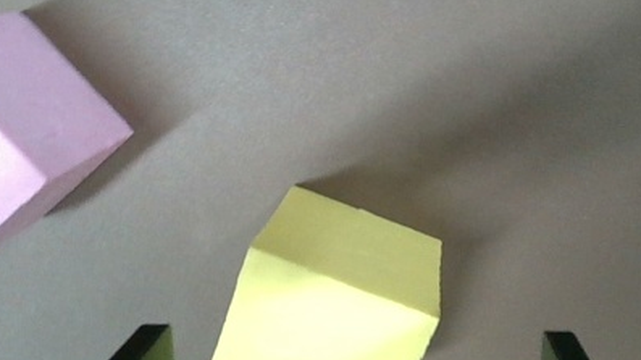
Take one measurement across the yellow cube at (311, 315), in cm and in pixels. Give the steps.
Physical size ≈ 6.3 cm
Edges: (236, 287), (422, 358)
Apparent size = √((422 − 236)² + (358 − 287)²) = 199 px
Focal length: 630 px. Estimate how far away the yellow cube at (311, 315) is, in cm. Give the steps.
Depth = focal length × physical size / apparent size = 630 × 6.3 / 199 = 19.9 cm
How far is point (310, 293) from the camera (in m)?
0.20
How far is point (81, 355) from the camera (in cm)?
27.6
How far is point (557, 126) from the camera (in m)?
0.24
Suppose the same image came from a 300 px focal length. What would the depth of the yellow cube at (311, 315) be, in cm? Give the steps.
Depth = focal length × physical size / apparent size = 300 × 6.3 / 199 = 9.5 cm
